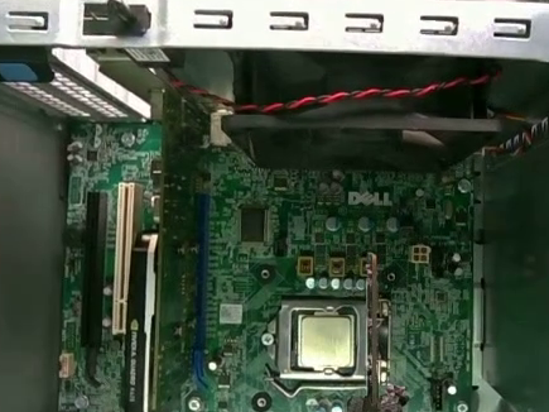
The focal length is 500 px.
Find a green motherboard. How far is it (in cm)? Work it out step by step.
Pixel: (259, 345)
Opposite edges: (65, 294), (473, 304)
Apparent span = sqrt((473 - 65)^2 + (304 - 294)^2) = 408 px
True span: about 24.4 cm
Depth = focal length * true span / apparent span = 500 * 24.4 / 408 = 29.9 cm
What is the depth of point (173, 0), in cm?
14.6
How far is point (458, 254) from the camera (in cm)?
30.2
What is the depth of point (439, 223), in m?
0.304
